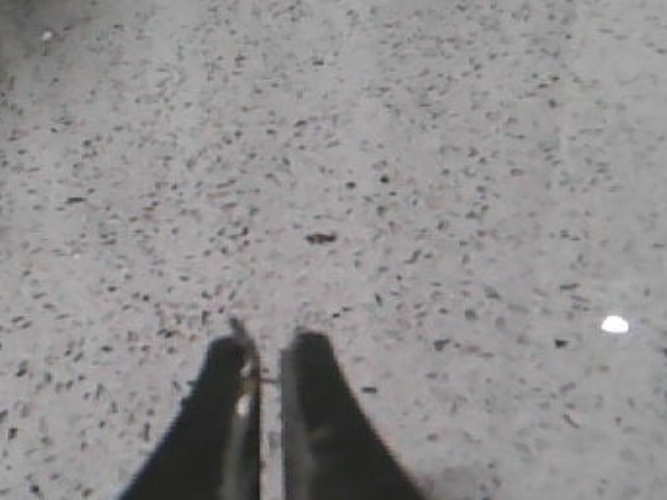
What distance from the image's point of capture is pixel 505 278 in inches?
7.26

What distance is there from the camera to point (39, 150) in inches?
8.46

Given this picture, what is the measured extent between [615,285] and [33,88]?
145mm

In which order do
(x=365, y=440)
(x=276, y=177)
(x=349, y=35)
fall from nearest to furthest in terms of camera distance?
(x=365, y=440) → (x=276, y=177) → (x=349, y=35)

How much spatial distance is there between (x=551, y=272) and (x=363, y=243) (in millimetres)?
36

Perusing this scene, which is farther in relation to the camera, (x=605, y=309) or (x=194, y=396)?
(x=605, y=309)

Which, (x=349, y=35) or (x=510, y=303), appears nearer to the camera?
(x=510, y=303)

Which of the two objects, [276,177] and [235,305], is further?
[276,177]

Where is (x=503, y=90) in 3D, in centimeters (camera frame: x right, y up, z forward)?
(4.1, 3.9, 23.0)

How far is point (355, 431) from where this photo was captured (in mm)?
91

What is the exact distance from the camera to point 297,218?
197mm

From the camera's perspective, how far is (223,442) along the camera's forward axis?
0.09m

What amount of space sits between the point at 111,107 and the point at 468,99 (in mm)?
86

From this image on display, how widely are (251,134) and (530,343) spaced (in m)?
0.08

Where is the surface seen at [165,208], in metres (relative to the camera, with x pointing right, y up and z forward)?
(-0.036, 0.009, 0.200)

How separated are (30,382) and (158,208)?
4.9 centimetres

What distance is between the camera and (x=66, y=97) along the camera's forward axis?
0.23 metres

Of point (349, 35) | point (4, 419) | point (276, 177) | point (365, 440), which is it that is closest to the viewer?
point (365, 440)

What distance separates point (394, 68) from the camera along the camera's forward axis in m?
0.24

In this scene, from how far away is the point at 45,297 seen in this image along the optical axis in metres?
0.18

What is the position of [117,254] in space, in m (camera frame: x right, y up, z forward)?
(-0.044, -0.001, 0.190)

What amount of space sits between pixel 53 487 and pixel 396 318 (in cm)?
6.6

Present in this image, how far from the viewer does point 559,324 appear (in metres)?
0.18
